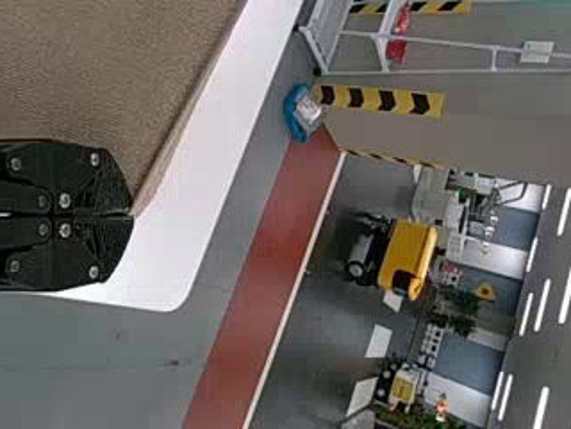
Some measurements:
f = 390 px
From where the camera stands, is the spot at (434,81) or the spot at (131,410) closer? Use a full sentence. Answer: In the comparison between the spot at (434,81) and the spot at (131,410), the closer to the camera is the spot at (131,410).
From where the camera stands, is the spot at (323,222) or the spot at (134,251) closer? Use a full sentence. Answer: In the comparison between the spot at (323,222) and the spot at (134,251), the closer to the camera is the spot at (134,251).
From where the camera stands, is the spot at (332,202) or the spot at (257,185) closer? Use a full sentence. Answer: In the comparison between the spot at (332,202) and the spot at (257,185), the closer to the camera is the spot at (257,185).
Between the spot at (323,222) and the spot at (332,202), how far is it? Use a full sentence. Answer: The Euclidean distance from the spot at (332,202) to the spot at (323,222) measures 0.20 metres.
